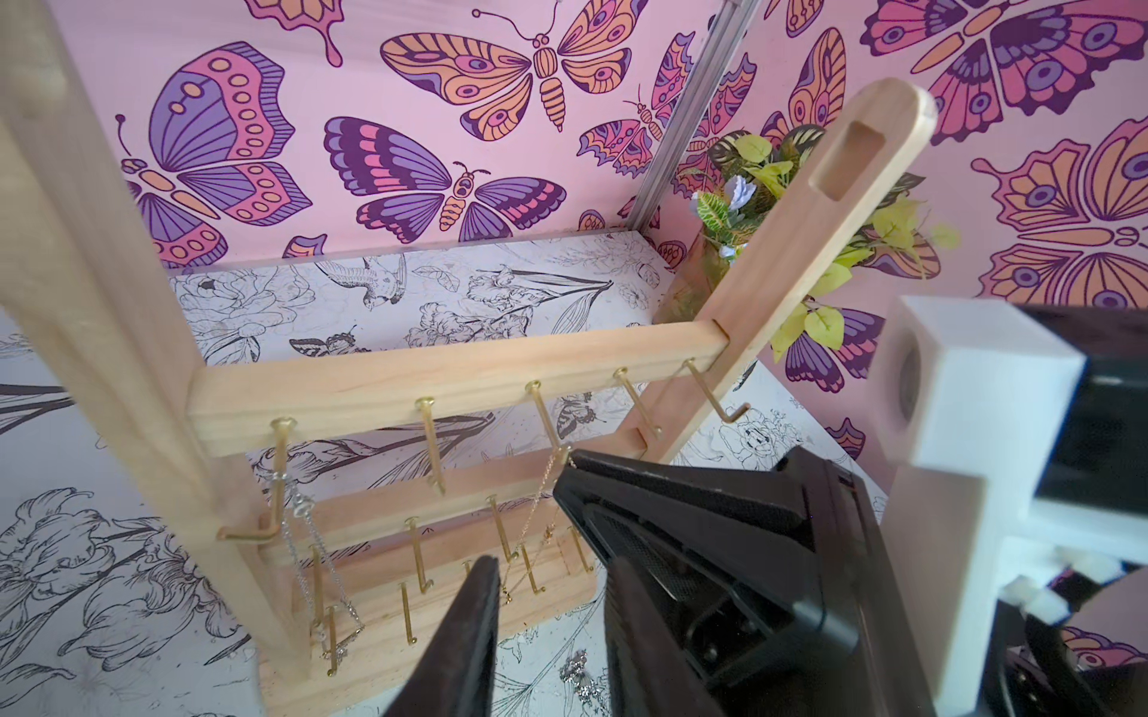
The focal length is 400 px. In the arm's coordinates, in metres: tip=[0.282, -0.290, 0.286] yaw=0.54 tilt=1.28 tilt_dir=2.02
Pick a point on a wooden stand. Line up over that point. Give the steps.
Wooden stand: pixel (177, 414)
Going straight down, the gripper lands: below the picture
Gap right in the picture ≈ -0.096 m
Gap up in the picture ≈ 0.028 m
Picture right, in the arm's axes = (cos(yaw), sin(yaw)) = (cos(0.54), sin(0.54)) = (0.858, 0.514)
Picture up, in the arm's axes = (-sin(yaw), cos(yaw)) = (-0.514, 0.858)
Move = gap right · picture right + gap up · picture up = -0.096 · (0.858, 0.514) + 0.028 · (-0.514, 0.858) = (-0.097, -0.025) m
Target = tip + move = (0.282, -0.290) + (-0.097, -0.025) = (0.185, -0.315) m
Distance to move = √((-0.097)² + (-0.025)²) = 0.100 m
Lined up to begin with (within 0.02 m)? 0.100 ≥ 0.02, so no
